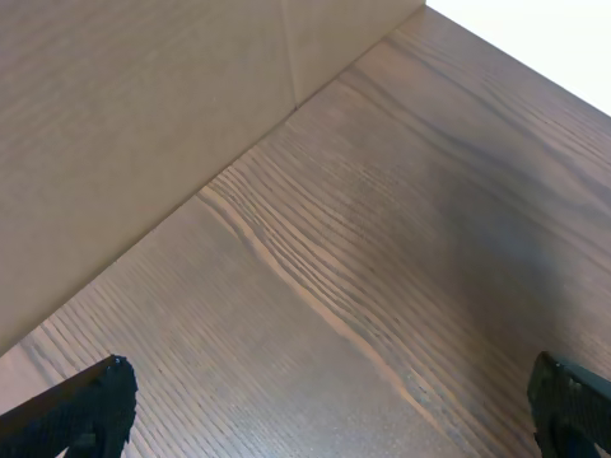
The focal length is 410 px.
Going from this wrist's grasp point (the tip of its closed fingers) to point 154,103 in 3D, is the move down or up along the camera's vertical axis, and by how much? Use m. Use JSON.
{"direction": "up", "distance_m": 0.122}

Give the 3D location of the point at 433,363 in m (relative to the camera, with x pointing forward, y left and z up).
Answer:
(0.324, -0.102, -0.107)

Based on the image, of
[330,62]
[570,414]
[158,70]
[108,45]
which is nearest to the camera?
[570,414]

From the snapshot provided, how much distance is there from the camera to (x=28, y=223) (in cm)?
28.3

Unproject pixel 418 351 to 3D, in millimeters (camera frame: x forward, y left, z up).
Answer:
(328, -91, -99)

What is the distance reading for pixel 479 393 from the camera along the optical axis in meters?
0.31

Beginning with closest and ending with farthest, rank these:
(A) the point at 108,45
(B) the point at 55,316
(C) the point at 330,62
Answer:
(A) the point at 108,45 → (B) the point at 55,316 → (C) the point at 330,62

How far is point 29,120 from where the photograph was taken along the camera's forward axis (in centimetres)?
23.7

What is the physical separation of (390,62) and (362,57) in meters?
0.03

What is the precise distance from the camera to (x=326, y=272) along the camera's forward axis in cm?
35.8

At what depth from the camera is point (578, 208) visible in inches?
14.79

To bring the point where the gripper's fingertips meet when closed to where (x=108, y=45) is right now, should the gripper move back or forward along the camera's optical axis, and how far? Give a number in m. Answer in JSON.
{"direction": "forward", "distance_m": 0.147}

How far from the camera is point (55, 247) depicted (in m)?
0.31

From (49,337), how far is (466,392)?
0.34m

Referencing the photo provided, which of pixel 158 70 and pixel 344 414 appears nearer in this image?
pixel 158 70

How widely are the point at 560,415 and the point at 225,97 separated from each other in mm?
320

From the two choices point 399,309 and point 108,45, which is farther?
point 399,309

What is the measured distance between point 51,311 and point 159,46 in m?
0.24

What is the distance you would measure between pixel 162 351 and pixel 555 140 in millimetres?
421

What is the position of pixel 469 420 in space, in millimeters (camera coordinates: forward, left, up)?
(306, -124, -145)

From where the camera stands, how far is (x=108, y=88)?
10.23 inches

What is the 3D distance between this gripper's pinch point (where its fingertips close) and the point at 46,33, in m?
0.22

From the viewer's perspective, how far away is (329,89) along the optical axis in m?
0.44

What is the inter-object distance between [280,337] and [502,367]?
0.18 meters

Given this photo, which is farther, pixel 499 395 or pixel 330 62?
pixel 330 62

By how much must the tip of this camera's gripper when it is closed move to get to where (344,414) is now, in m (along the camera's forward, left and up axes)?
(0.217, -0.027, -0.107)

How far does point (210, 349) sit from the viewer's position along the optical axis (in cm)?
33.7
